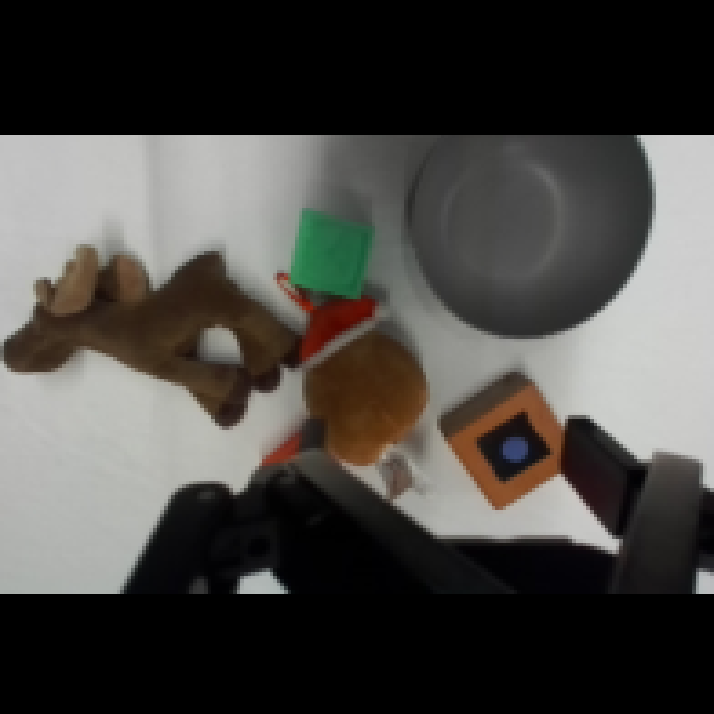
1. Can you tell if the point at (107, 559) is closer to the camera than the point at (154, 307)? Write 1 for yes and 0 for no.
0
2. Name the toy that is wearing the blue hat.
No toy has a blue hat; the round brown plush toy has a red one with white trim.
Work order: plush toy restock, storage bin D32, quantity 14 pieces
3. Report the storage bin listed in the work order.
The storage bin listed is D32.
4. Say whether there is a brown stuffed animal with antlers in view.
Yes, a brown plush animal with antlers is lying on the left.
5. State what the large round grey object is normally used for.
Holding or mixing food
